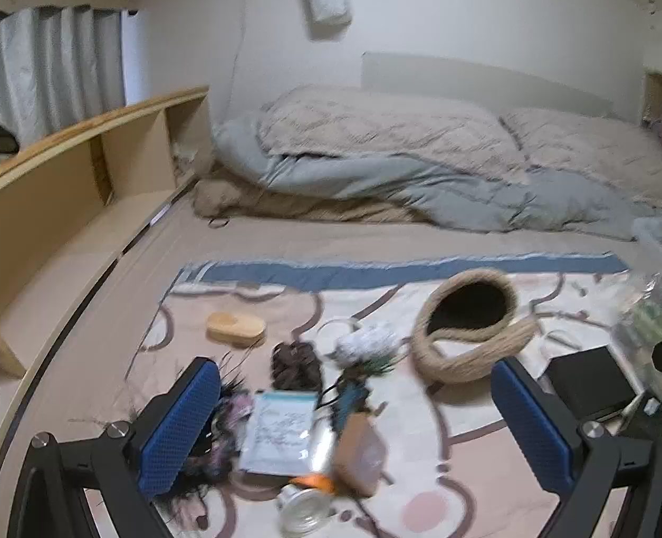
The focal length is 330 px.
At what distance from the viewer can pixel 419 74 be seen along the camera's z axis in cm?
95.3

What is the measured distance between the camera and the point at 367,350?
1.260 ft

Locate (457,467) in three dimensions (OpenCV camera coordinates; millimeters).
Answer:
(125, 202, 271)

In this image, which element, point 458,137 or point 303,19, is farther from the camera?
point 303,19

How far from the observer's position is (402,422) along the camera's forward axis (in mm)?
330

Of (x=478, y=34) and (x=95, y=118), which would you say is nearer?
(x=95, y=118)

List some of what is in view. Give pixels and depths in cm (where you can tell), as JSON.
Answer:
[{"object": "brown packet", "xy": [361, 452], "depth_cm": 25.6}, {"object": "wooden shelf", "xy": [39, 201]}, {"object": "white printed pouch", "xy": [281, 433], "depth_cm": 27.8}, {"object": "glass jar", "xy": [302, 509]}, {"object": "small wooden block", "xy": [235, 326], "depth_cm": 42.4}, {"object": "rumpled grey quilt", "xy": [408, 165], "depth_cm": 69.4}]

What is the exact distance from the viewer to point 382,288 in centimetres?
49.6

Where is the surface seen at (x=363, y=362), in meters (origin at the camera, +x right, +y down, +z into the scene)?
(0.038, 0.114, 0.387)

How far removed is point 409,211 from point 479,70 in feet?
2.26

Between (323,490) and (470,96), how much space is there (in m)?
1.20

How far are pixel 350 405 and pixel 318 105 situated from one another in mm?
705

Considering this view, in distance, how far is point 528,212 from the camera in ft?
2.28

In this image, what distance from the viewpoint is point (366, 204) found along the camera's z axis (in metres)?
0.74

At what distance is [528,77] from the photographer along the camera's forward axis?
90.8 centimetres

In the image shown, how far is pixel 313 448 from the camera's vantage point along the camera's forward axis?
0.29 m

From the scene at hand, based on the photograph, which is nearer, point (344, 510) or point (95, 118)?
point (344, 510)

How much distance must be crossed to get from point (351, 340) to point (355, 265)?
228 millimetres
